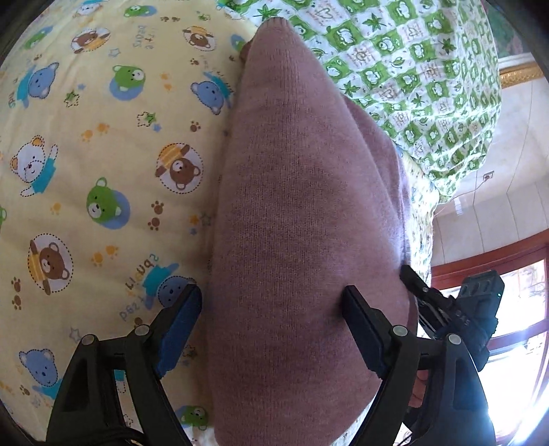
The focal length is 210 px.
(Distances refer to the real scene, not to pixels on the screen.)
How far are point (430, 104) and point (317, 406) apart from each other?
41.0 cm

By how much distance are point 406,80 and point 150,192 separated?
1.089 feet

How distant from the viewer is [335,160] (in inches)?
4.69

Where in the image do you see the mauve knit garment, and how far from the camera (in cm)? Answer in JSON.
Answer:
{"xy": [302, 240], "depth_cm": 10.5}

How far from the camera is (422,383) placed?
0.148m

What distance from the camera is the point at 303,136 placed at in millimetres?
111

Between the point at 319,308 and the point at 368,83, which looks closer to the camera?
the point at 319,308

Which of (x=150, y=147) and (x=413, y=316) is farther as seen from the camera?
(x=413, y=316)

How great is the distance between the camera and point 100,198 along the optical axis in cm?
8.6

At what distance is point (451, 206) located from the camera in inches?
51.12

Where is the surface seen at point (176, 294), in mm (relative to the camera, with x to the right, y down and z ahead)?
(-58, 39, 117)

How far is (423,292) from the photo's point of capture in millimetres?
161

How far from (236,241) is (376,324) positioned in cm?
7.8

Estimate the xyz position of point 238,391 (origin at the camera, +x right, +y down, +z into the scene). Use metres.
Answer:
(-0.018, 0.088, 0.091)

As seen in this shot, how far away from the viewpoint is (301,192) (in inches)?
4.24

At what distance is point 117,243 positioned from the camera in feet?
0.309

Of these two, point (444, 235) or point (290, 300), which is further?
point (444, 235)

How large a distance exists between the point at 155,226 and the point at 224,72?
132 millimetres
